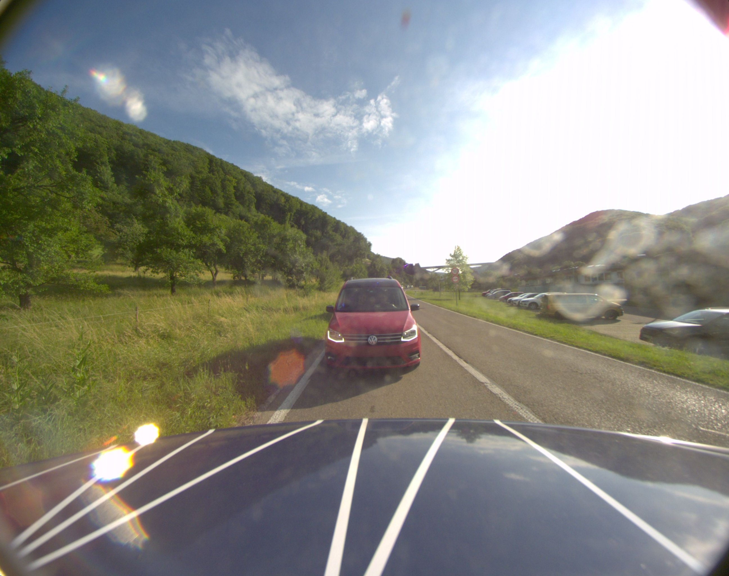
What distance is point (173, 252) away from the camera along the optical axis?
17689 mm

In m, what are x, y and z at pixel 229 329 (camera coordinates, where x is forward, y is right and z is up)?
(8.89, -4.73, -1.34)

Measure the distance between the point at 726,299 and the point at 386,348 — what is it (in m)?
32.6

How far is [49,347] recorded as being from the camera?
5.49 m

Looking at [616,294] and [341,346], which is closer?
[341,346]

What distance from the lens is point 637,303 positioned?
2707 cm

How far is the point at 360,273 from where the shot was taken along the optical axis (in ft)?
201

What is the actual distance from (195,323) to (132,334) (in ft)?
8.17

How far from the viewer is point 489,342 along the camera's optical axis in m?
7.51

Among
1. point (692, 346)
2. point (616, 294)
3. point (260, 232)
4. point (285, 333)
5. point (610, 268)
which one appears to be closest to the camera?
point (285, 333)

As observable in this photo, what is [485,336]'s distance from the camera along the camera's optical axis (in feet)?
27.2

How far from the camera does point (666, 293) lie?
24498 mm

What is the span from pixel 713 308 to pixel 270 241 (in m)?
39.7

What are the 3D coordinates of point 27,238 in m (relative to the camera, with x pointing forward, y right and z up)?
(8.00, -10.57, 1.63)

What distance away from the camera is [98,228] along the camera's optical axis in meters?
39.2

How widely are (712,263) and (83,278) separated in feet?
141

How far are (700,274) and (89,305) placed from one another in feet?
140

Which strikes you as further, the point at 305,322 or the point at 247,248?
the point at 247,248

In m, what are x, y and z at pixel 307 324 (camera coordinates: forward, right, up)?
(10.45, -2.38, -1.39)

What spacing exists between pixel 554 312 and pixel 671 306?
13.5 m

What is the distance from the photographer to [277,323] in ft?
31.7

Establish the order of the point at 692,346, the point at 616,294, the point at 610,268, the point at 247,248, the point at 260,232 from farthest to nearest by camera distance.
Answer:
1. the point at 610,268
2. the point at 616,294
3. the point at 260,232
4. the point at 247,248
5. the point at 692,346

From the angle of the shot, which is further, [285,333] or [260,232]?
[260,232]
